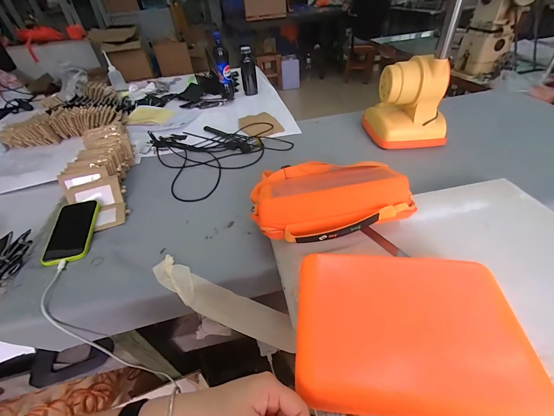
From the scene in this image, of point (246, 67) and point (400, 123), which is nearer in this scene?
point (400, 123)

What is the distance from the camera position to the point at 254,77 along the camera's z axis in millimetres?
1160

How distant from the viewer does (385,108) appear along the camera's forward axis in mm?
815

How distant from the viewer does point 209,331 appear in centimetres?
68.6

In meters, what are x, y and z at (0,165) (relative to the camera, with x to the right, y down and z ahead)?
(-0.837, -0.130, 0.791)

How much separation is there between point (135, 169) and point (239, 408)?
72.5cm

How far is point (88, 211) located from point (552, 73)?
1881 millimetres

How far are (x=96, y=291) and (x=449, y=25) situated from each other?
36.16 inches

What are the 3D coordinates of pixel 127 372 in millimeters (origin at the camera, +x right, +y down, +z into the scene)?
(-606, 668, 1061)

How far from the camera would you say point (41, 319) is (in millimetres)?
436

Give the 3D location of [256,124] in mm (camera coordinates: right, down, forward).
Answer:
(-72, -290, 910)

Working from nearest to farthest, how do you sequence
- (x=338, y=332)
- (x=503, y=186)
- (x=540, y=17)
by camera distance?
(x=338, y=332) < (x=503, y=186) < (x=540, y=17)

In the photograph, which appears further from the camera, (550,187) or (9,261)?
(550,187)

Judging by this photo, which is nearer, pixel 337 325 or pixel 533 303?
pixel 337 325

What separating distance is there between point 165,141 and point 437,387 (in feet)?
2.929

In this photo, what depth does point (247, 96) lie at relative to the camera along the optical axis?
117.6cm

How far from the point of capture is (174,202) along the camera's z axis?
63.6 cm

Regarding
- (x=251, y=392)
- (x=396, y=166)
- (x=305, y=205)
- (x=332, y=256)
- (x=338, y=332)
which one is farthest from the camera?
(x=396, y=166)

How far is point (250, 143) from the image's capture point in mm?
796

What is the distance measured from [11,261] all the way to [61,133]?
0.632m

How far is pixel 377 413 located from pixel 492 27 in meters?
1.570

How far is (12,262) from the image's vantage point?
51.0cm

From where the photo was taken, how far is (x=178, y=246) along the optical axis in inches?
20.73
